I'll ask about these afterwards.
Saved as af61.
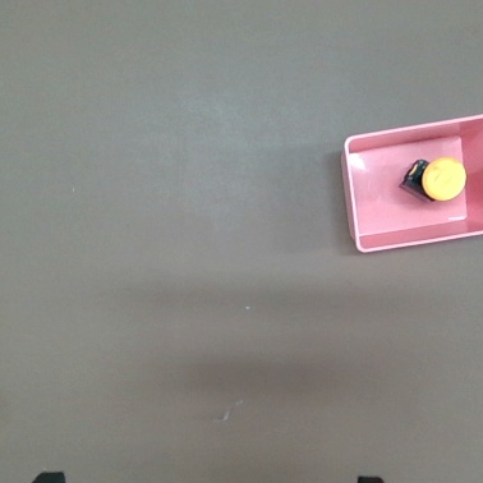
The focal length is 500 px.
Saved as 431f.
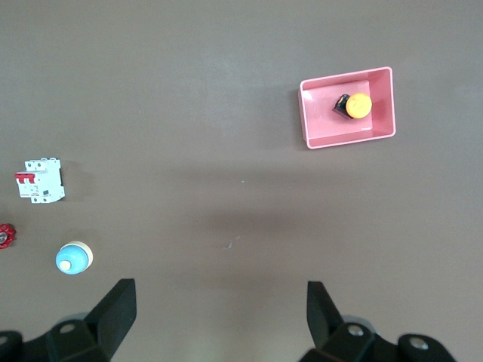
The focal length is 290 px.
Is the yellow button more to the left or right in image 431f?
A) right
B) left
A) right
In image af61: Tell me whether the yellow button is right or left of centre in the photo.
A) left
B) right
B) right
